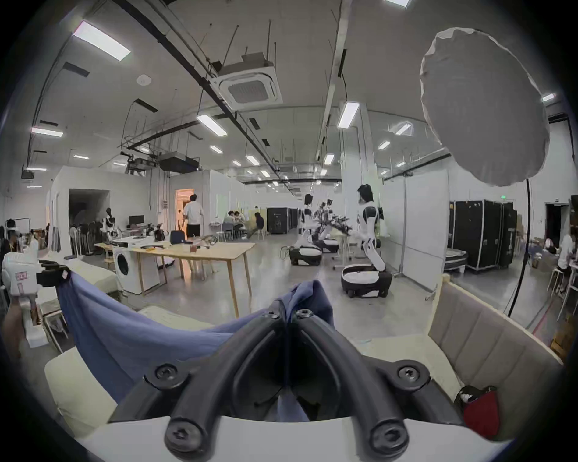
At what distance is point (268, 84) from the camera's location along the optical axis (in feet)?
6.90

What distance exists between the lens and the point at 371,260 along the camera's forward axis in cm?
217.7

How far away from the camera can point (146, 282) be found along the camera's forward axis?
2.03 m

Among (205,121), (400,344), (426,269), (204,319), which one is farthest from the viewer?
(205,121)

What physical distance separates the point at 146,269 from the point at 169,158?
4.91 m

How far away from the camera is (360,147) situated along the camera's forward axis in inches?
200.73

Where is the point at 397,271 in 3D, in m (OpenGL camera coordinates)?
(2.038, -0.765, -2.801)

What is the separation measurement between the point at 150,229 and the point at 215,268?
2.69m

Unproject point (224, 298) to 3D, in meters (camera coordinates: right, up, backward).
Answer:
(-0.920, -0.965, -2.228)

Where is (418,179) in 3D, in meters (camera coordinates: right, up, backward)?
(2.079, 0.828, -2.194)

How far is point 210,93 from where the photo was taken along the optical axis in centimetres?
242.3

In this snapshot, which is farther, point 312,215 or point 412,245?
point 312,215

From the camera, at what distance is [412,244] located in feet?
7.97

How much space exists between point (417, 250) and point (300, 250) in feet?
7.52

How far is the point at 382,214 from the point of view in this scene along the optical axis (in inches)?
81.19

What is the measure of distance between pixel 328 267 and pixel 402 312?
1984 mm

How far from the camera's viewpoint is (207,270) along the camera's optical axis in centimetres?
315.2

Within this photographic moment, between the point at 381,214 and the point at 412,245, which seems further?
the point at 412,245

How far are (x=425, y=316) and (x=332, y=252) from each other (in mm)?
3300

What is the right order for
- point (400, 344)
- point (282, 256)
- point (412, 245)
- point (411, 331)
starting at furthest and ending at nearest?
point (282, 256) → point (412, 245) → point (411, 331) → point (400, 344)

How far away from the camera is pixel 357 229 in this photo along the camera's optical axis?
6.809 ft

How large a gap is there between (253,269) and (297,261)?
96.1 centimetres
